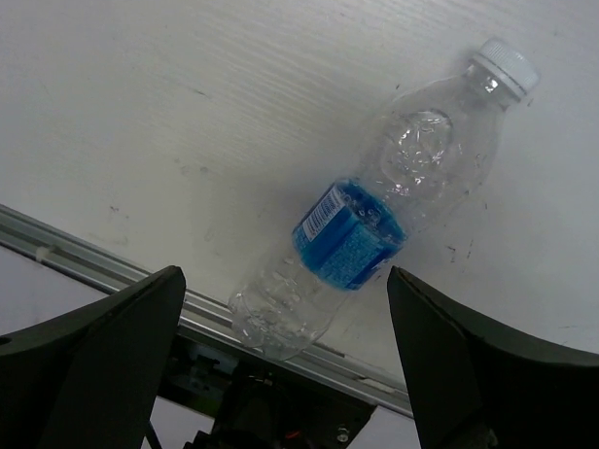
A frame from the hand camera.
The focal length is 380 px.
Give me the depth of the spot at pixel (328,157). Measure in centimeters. 25.0 centimeters
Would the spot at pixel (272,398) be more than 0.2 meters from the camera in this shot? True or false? true
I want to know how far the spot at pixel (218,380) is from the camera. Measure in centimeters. 36.2 centimeters
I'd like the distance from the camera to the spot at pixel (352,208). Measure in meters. 0.208 meters
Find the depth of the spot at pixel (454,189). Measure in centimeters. 24.5 centimeters
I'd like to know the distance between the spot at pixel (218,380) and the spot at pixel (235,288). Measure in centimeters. 11.2 centimeters
